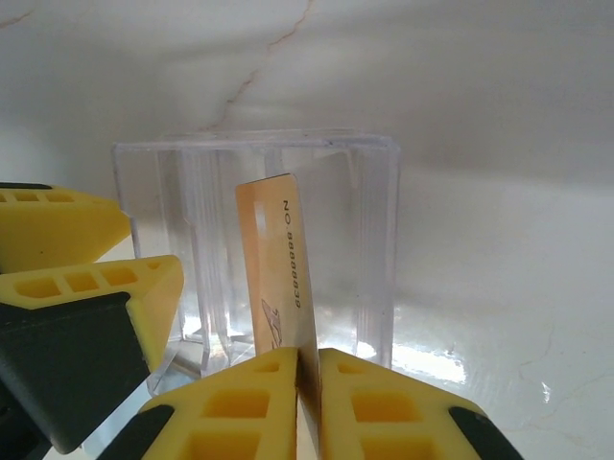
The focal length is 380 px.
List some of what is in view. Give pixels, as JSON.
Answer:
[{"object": "clear box", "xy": [374, 240]}]

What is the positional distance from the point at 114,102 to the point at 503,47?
0.548ft

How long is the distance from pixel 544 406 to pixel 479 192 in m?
0.090

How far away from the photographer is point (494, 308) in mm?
144

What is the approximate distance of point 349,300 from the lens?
0.164 metres

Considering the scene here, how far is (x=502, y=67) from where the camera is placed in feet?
0.408

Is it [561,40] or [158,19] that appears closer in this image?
[561,40]

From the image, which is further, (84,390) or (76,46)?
(76,46)

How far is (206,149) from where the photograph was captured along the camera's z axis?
0.169m

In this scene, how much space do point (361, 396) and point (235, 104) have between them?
0.424 feet

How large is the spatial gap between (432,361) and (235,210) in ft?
0.354

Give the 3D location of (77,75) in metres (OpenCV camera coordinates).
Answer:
(-0.112, -0.076, 0.183)

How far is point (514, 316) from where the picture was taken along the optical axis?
143mm

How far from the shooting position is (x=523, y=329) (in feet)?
0.468

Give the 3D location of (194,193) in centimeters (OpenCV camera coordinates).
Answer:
(-5.2, -1.7, 17.7)

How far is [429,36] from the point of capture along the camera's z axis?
12.9 cm

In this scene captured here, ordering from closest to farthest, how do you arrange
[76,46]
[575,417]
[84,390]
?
[84,390]
[575,417]
[76,46]

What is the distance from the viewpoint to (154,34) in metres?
0.164
